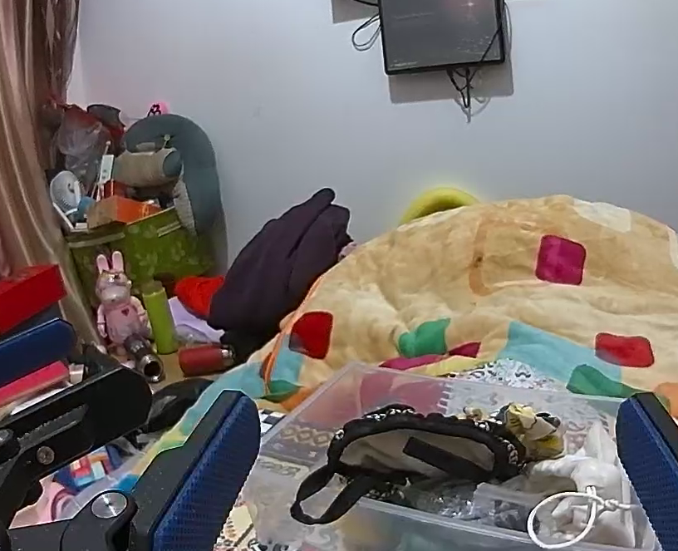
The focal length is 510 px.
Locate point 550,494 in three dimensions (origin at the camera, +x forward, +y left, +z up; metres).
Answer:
(0.246, -0.111, -0.122)

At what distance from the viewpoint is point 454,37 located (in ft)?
4.735

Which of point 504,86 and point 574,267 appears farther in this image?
point 504,86

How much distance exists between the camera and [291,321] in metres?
0.940

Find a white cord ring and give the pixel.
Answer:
(568,518)

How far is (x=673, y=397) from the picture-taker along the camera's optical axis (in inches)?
19.12

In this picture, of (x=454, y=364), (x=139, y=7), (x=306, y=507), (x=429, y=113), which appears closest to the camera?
(x=306, y=507)

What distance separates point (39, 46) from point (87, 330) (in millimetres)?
1249

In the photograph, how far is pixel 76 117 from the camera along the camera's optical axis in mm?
1970

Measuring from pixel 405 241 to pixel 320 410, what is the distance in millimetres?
637

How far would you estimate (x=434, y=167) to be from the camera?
1694 mm

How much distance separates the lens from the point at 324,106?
69.44 inches

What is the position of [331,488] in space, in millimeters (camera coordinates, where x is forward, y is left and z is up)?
(282, 8, -123)

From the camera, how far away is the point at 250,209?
2.022 metres

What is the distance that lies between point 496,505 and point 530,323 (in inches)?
19.44

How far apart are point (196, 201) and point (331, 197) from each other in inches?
31.93

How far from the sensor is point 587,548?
204 millimetres

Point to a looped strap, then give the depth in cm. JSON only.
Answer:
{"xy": [416, 449], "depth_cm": 27.1}
